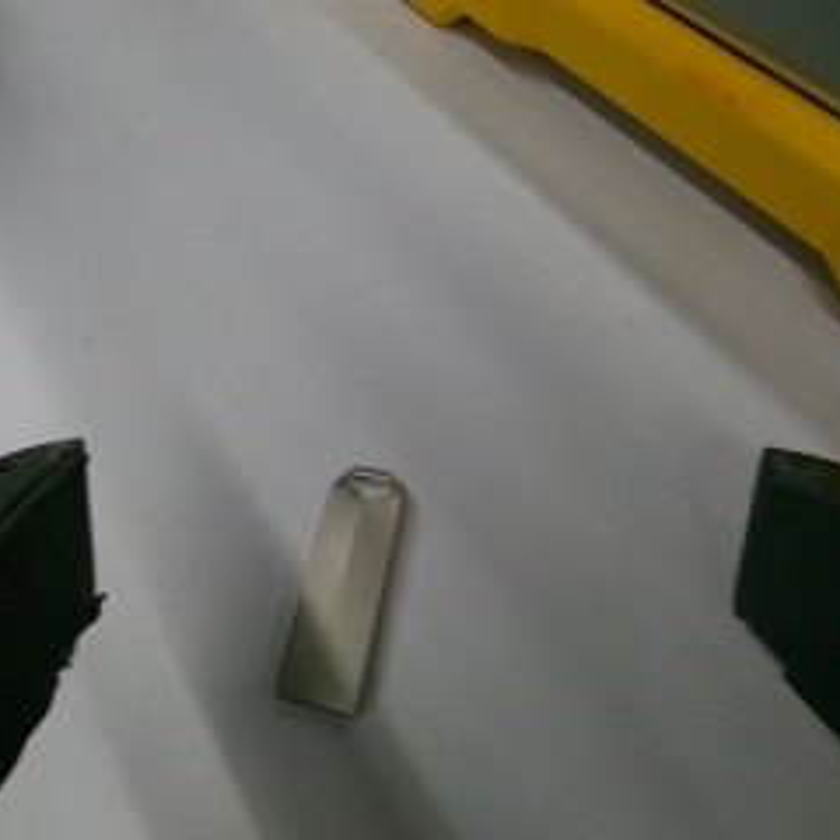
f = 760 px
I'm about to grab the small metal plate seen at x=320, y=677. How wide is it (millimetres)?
13 mm
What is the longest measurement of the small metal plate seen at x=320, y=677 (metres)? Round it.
I'd guess 0.04 m.
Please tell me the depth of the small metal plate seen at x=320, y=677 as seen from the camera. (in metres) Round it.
Somewhere near 0.11 m.
